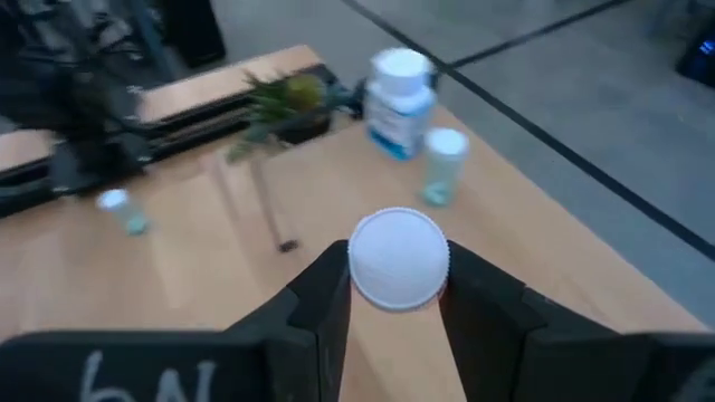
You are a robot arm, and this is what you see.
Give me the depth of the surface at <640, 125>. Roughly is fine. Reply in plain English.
It's about 1.9 metres away.
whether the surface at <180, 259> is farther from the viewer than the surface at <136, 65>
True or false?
false
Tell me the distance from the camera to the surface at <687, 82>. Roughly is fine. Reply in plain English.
I'd say 2.1 metres.
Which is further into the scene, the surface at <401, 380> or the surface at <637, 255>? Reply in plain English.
The surface at <637, 255>, I'd say.
